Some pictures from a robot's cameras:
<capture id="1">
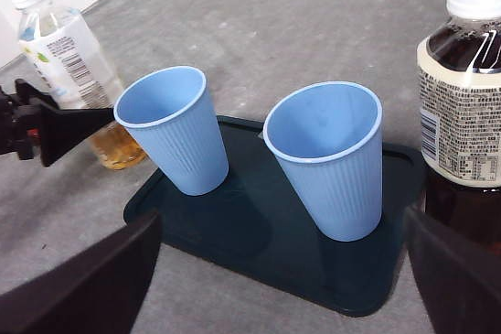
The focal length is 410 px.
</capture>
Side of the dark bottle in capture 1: right.
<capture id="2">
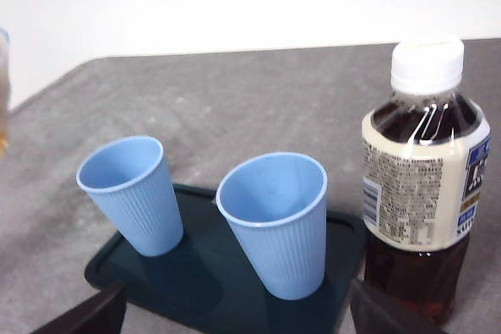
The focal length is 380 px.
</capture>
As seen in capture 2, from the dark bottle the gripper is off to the left.
